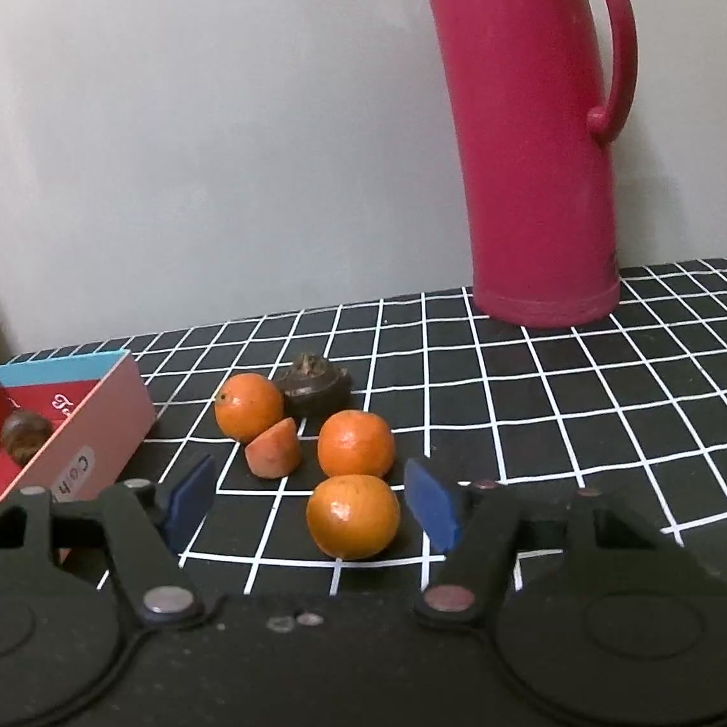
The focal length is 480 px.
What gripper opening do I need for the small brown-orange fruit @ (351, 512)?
3.8 cm.

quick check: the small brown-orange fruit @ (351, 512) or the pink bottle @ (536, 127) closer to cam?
The small brown-orange fruit.

